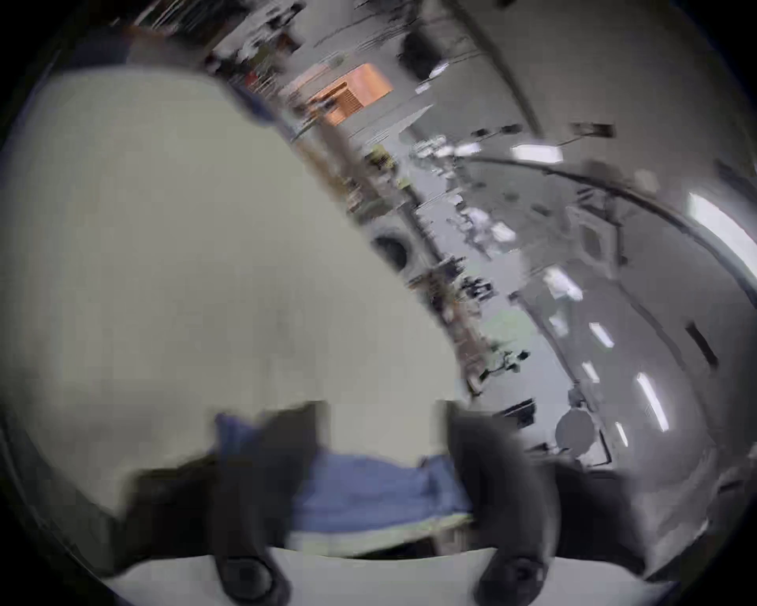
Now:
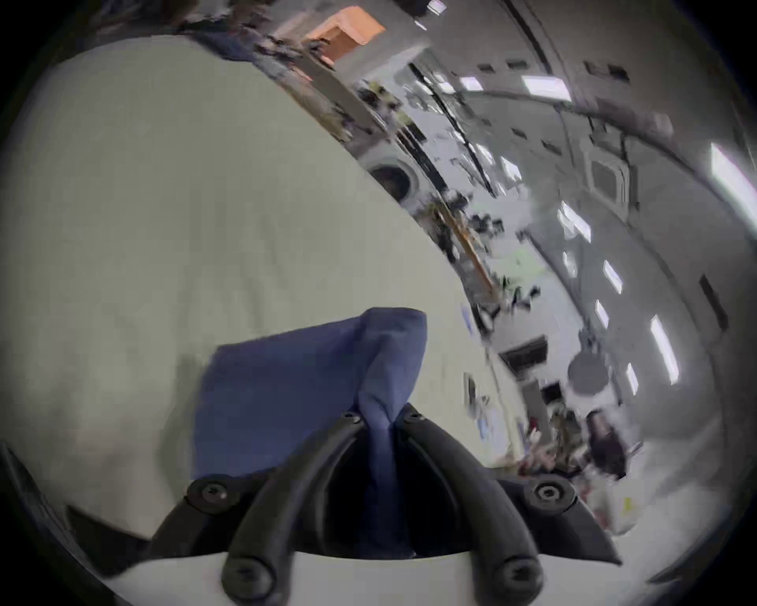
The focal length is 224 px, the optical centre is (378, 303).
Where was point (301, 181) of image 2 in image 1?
[334, 267]
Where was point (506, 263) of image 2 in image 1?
[496, 327]
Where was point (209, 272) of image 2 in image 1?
[280, 357]
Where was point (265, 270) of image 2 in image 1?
[316, 355]
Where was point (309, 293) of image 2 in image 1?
[345, 372]
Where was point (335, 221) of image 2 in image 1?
[359, 305]
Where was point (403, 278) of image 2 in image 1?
[407, 353]
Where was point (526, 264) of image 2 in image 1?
[515, 327]
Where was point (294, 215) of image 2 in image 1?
[331, 303]
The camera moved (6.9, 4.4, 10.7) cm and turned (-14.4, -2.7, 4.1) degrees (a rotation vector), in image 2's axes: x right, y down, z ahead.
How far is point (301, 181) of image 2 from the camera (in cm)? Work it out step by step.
In image 1: (334, 267)
Lens distortion: too large to triangulate
Estimated depth: about 43.1 cm
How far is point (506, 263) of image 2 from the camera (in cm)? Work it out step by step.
In image 1: (496, 327)
Lens distortion: too large to triangulate
Estimated depth: about 502.6 cm
